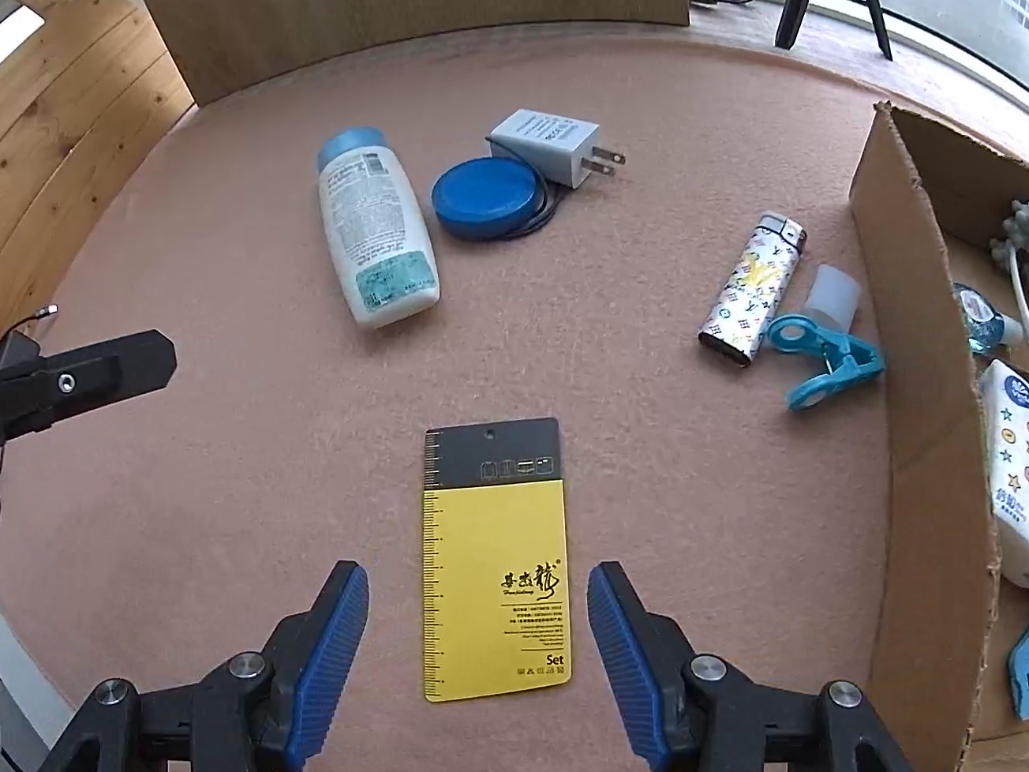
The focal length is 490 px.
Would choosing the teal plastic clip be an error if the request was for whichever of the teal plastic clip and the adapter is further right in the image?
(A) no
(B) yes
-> (A) no
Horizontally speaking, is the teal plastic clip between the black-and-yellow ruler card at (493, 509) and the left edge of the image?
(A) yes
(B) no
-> (B) no
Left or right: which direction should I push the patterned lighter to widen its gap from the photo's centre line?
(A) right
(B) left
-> (A) right
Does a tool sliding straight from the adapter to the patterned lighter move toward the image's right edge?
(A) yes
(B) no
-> (A) yes
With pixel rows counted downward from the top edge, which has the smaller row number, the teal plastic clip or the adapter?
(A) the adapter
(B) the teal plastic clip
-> (A) the adapter
